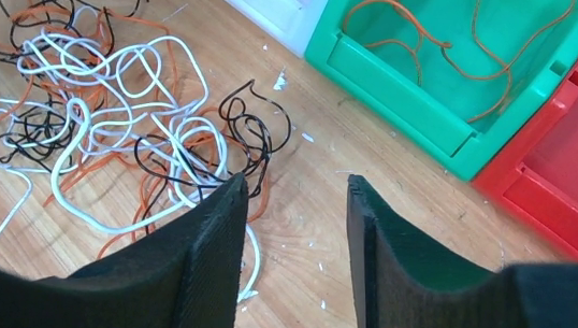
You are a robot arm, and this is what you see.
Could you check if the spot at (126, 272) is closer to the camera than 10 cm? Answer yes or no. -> Yes
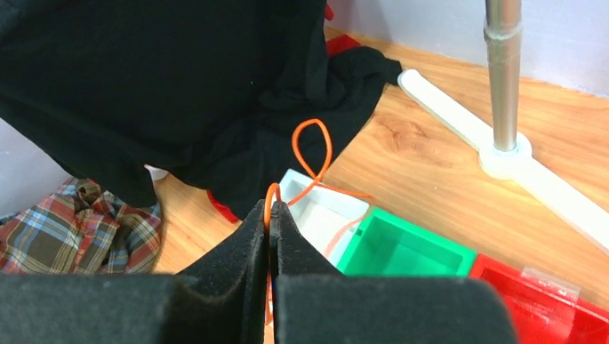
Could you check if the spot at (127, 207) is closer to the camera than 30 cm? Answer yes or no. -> No
